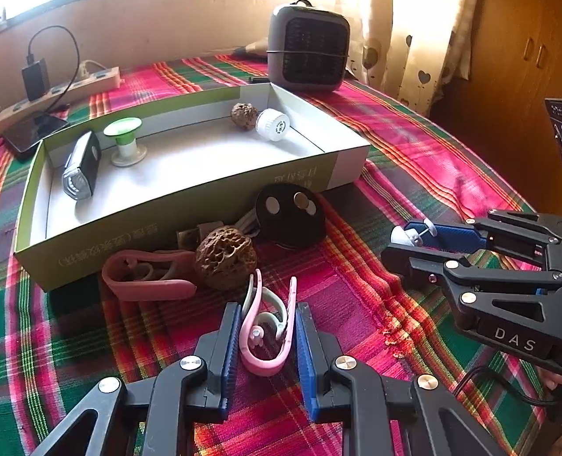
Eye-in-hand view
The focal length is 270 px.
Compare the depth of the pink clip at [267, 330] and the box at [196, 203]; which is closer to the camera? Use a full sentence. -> Looking at the pink clip at [267, 330] and the box at [196, 203], what sits nearer the lens is the pink clip.
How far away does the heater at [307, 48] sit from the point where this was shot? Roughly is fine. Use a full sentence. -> The depth at the heater at [307, 48] is 31 cm.
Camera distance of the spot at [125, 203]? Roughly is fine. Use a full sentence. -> The spot at [125, 203] has a depth from the camera of 16 cm.
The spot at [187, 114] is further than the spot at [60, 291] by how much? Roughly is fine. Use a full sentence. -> From the viewpoint, the spot at [187, 114] is farther than the spot at [60, 291] by approximately 12 cm.
